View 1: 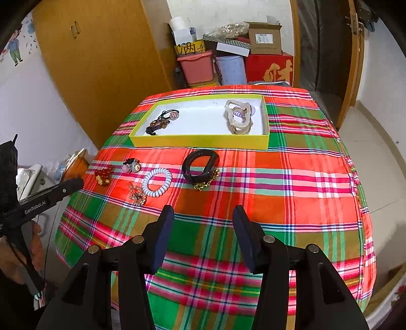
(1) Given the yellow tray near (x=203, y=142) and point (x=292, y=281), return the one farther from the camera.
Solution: yellow tray near (x=203, y=142)
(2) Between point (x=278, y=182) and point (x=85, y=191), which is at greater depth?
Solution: point (x=85, y=191)
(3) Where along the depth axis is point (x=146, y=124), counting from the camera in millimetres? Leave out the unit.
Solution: 359
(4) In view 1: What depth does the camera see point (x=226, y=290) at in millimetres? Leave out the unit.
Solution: 136
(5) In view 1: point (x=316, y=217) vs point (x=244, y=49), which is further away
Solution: point (x=244, y=49)
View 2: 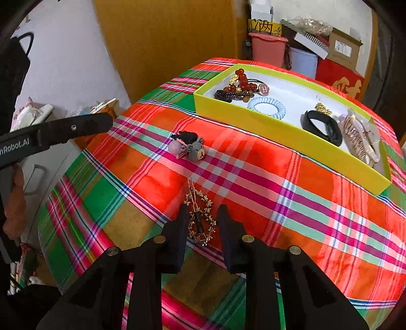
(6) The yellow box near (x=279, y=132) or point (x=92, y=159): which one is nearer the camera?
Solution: yellow box near (x=279, y=132)
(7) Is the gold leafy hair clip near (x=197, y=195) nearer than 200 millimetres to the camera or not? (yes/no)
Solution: Yes
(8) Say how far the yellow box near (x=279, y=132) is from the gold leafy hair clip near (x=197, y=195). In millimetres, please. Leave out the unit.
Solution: 107
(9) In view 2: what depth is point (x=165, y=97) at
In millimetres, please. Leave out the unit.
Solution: 247
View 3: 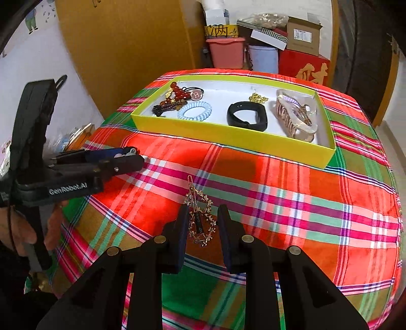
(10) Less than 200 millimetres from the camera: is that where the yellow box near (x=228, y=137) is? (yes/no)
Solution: Yes
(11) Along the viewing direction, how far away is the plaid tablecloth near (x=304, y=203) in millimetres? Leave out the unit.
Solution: 126
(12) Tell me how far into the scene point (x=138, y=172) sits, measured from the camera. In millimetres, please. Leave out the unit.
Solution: 184
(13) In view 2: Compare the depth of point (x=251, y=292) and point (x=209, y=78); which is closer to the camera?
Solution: point (x=251, y=292)
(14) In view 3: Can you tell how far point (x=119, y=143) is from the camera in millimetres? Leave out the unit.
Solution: 227
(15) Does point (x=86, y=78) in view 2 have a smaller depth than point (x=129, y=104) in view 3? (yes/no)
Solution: No
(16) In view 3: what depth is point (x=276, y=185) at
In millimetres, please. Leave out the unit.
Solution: 144
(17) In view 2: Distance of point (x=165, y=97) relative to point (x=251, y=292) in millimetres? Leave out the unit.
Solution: 280
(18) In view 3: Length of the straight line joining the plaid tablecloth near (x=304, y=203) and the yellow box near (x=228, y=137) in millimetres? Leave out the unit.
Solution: 110
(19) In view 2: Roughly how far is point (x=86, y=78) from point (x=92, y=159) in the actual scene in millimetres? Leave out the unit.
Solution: 922
